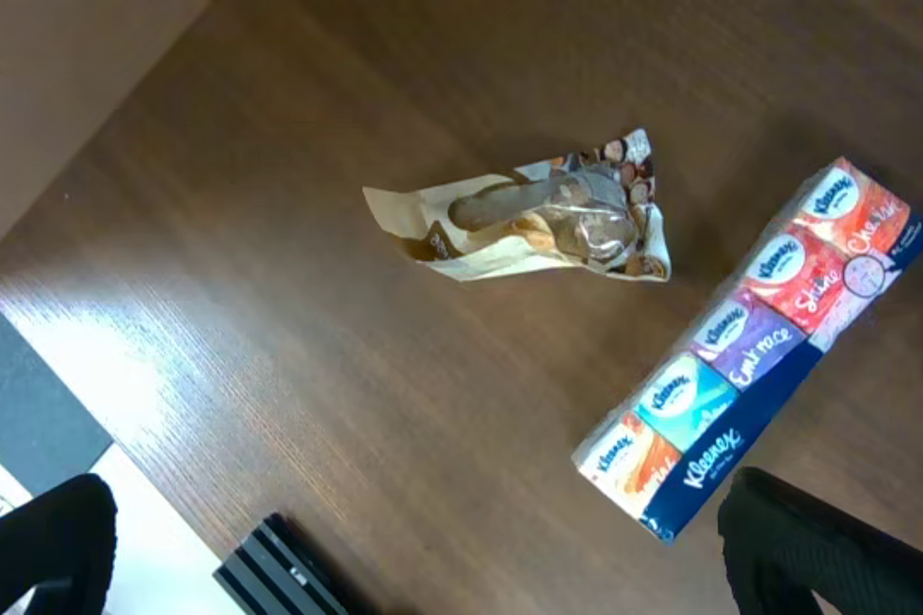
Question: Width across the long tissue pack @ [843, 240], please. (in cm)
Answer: 7.0 centimetres

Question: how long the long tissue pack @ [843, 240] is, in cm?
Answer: 26.2 centimetres

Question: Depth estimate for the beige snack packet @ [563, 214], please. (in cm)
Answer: 38.3 centimetres

